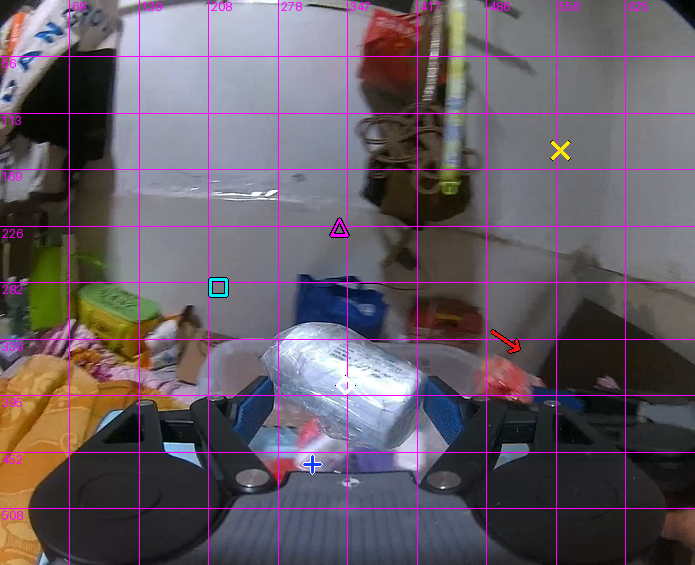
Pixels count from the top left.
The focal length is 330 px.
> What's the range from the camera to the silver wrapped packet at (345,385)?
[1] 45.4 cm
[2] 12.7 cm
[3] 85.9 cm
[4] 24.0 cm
[2] 12.7 cm
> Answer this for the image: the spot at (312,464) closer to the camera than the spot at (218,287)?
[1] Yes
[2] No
[1] Yes
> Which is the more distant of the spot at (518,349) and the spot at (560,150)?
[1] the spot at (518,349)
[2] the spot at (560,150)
[1] the spot at (518,349)
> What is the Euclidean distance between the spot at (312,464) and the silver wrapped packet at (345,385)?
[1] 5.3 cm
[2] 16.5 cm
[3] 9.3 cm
[2] 16.5 cm
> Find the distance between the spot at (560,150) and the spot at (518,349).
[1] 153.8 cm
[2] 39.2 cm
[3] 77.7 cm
[3] 77.7 cm
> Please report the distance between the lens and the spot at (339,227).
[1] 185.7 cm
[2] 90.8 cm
[2] 90.8 cm
